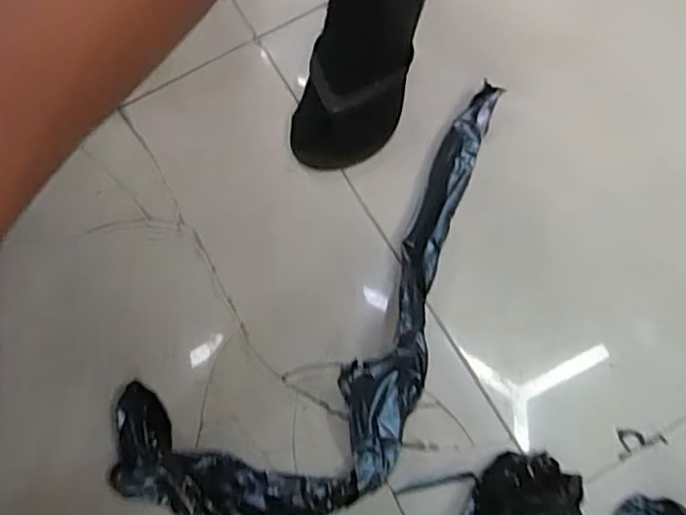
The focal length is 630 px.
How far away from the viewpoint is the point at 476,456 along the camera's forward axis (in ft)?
2.096

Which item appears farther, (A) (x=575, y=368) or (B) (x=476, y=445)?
(A) (x=575, y=368)

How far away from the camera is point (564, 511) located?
1.892ft

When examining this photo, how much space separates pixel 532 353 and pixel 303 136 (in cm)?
35.0

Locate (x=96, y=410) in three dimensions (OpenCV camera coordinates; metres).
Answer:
(-0.246, 0.152, 0.607)

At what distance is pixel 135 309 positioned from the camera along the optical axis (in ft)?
2.111

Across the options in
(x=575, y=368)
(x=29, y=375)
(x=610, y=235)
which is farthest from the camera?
(x=610, y=235)

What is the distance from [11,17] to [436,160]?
1.821 ft

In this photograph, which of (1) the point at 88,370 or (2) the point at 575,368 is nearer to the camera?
(1) the point at 88,370

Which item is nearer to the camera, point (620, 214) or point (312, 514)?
point (312, 514)

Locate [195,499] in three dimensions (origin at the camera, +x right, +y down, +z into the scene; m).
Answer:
(-0.137, 0.226, 0.575)

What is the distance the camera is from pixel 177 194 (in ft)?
2.242

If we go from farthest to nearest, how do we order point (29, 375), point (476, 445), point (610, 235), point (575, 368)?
point (610, 235) > point (575, 368) > point (476, 445) > point (29, 375)

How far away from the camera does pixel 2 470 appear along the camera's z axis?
555 millimetres

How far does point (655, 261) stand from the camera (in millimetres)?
773

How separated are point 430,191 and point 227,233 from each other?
0.226m

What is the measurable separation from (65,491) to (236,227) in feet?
1.033

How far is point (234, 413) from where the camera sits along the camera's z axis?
2.085ft

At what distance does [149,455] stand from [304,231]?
284 mm

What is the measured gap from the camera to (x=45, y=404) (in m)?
0.585

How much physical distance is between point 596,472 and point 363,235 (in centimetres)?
33.4

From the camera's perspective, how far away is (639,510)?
631 mm

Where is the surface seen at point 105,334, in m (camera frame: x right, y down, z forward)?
(-0.243, 0.078, 0.625)
